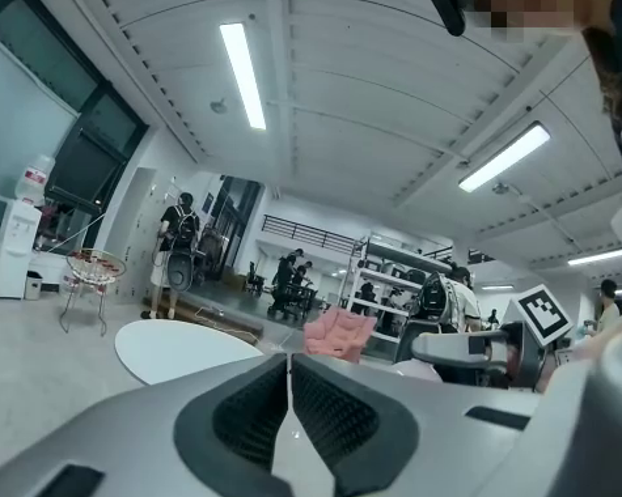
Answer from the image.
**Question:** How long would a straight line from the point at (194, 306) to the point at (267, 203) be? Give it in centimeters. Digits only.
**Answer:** 400.9

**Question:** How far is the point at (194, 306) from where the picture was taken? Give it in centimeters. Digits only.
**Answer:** 267.7

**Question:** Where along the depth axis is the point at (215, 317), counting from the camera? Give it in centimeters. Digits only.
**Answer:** 262.2

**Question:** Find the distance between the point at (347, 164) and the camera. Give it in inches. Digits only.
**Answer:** 114.1

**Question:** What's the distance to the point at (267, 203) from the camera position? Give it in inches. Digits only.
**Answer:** 232.8

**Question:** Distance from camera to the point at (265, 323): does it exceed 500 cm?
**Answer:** Nope.

